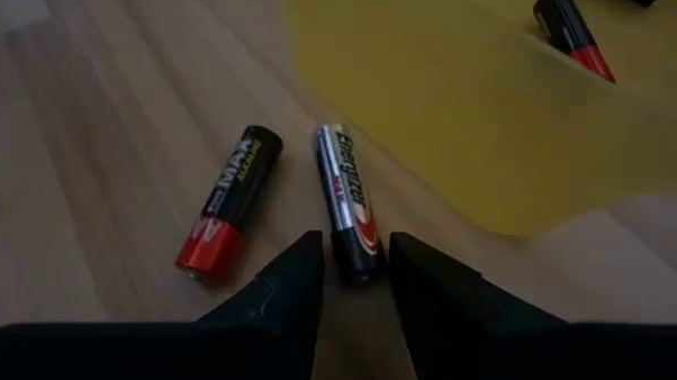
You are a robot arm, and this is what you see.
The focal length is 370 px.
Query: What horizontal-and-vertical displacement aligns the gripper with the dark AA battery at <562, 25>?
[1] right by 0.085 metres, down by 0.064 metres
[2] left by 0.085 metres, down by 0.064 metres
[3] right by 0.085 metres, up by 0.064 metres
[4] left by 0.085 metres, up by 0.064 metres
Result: 3
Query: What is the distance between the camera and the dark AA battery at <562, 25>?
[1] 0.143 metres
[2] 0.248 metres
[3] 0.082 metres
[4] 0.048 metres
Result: 1
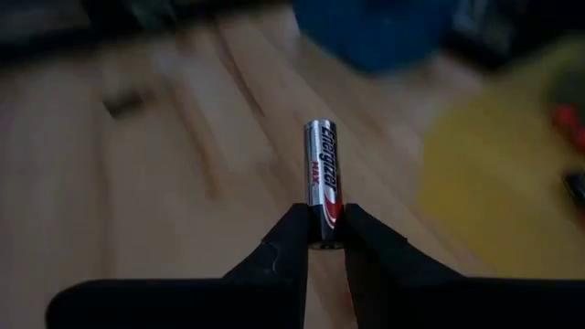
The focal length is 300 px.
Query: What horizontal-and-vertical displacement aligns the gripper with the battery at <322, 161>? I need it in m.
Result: left by 0.001 metres, up by 0.019 metres
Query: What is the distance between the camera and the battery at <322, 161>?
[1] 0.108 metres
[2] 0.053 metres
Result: 1
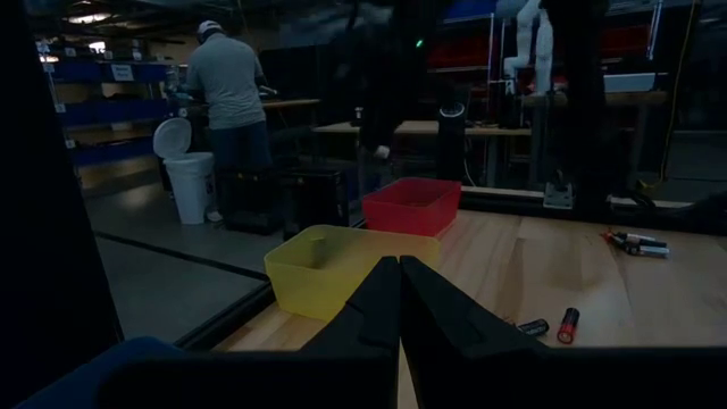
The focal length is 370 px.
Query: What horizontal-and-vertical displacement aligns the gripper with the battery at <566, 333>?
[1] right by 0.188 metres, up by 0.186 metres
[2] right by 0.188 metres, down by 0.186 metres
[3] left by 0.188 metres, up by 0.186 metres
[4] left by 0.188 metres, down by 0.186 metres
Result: 2
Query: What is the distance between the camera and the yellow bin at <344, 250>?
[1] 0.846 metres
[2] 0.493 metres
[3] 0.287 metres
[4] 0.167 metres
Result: 2
